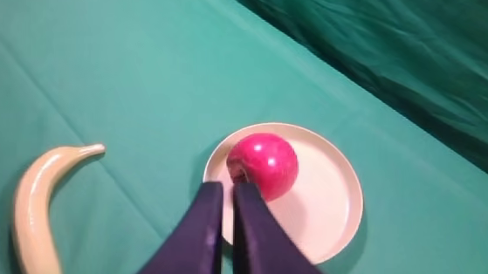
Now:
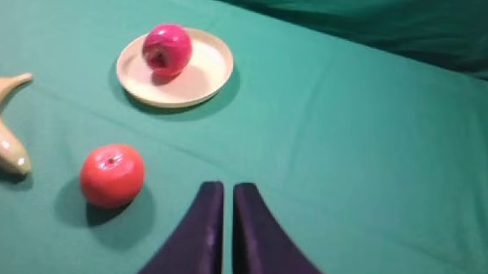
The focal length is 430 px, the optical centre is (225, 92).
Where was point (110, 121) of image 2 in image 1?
hidden
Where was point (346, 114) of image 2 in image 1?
out of view
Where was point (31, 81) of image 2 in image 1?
[102, 155]
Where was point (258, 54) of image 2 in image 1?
[397, 195]
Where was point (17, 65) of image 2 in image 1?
[94, 123]
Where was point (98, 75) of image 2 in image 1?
[180, 167]
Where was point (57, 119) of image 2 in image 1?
[114, 227]
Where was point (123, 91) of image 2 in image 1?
hidden
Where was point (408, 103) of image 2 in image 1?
out of view
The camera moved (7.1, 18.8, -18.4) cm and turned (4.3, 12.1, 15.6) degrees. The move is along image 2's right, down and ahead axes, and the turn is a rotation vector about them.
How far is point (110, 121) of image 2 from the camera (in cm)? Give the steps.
Same point in image 1: hidden, so can't triangulate
Depth by eye ≈ 62.5 cm
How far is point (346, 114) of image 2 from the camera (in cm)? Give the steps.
Same point in image 1: out of view, so can't triangulate
Depth by eye ≈ 65.1 cm
